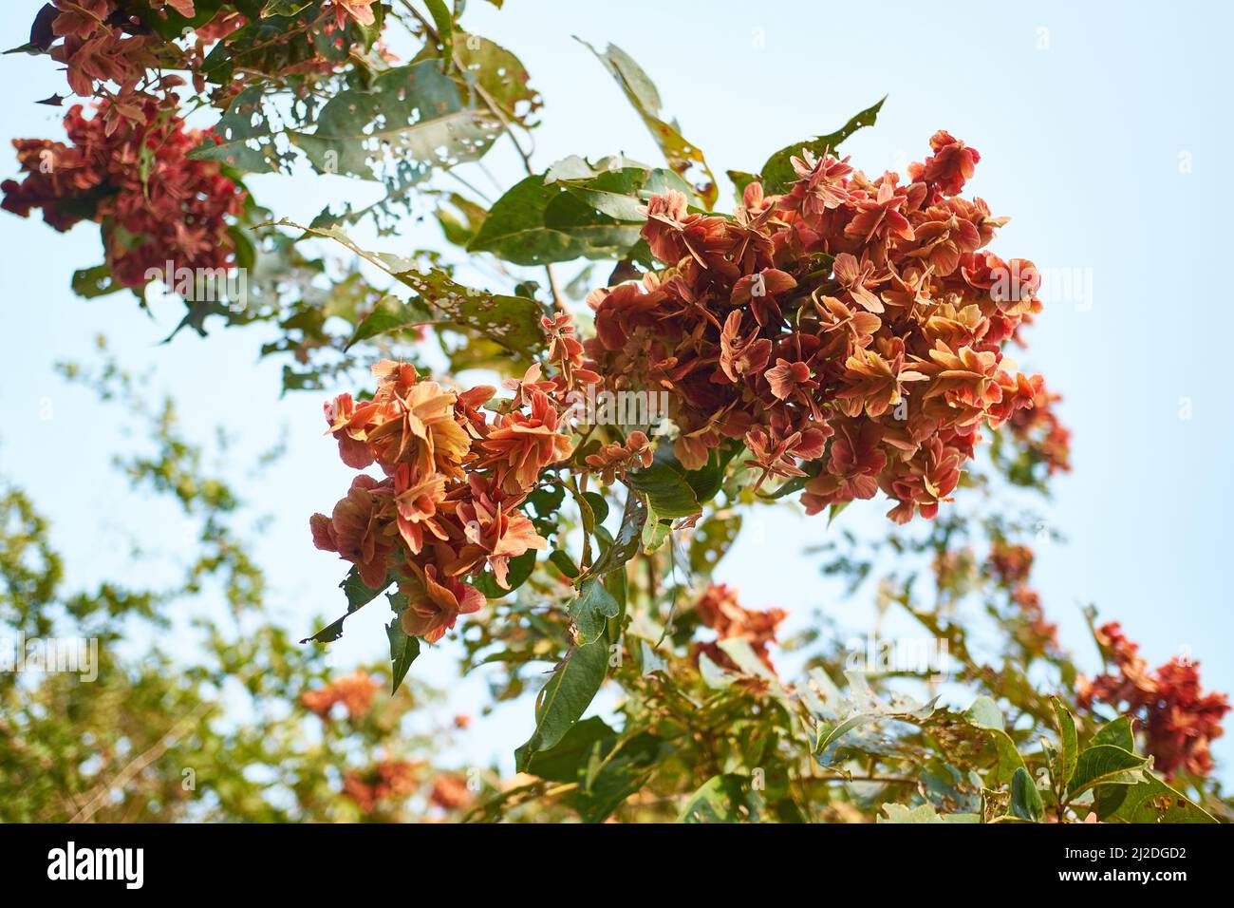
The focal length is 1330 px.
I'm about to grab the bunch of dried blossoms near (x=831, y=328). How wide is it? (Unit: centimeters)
That'd be about 16.5 cm.
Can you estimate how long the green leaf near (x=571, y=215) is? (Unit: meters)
close to 0.101 m
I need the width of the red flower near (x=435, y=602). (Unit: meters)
Somewhere near 0.028 m.
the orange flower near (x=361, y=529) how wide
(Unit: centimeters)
Somewhere near 3.7 cm.
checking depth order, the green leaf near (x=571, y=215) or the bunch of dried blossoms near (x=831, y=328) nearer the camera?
Looks like the bunch of dried blossoms.
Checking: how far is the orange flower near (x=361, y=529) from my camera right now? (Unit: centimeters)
Maybe 44.5 cm.
